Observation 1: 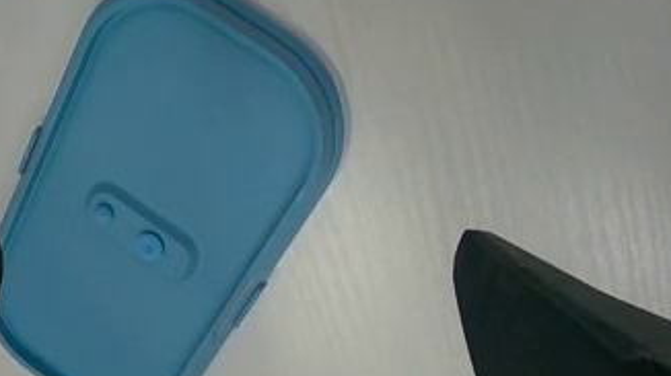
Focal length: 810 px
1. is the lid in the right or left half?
Left.
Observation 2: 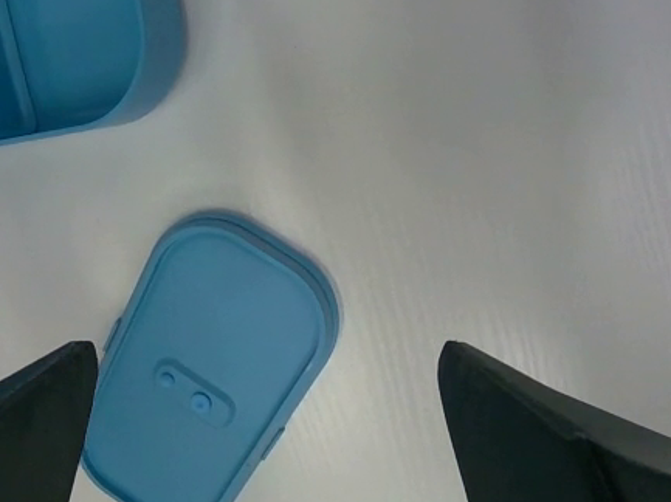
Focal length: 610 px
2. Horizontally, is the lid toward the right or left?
Left.
